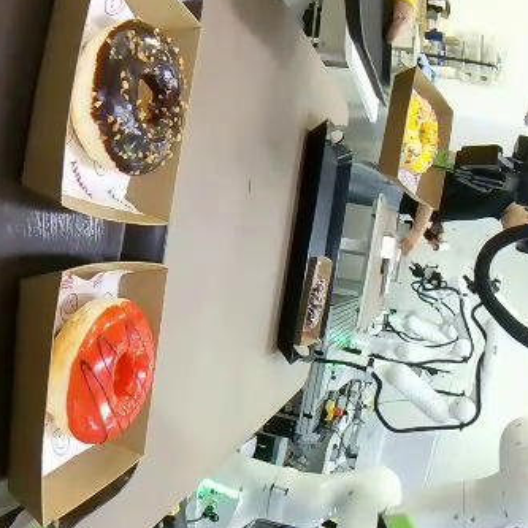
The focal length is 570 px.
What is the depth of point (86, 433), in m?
0.335
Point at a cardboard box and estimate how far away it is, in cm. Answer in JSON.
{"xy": [97, 466], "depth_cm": 37.8}
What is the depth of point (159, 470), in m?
0.541
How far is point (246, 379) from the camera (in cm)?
75.7
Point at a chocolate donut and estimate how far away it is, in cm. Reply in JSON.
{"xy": [129, 105], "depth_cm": 29.2}
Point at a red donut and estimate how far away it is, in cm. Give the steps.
Pixel: (103, 348)
Opposite edges: (96, 443), (106, 298)
Span in the image = √((106 - 96)² + (443 - 298)²) = 145 px
Physical span ≈ 9.0 cm
Depth = focal length × physical span / span in the image = 570 × 9.0 / 145 = 35.4 cm
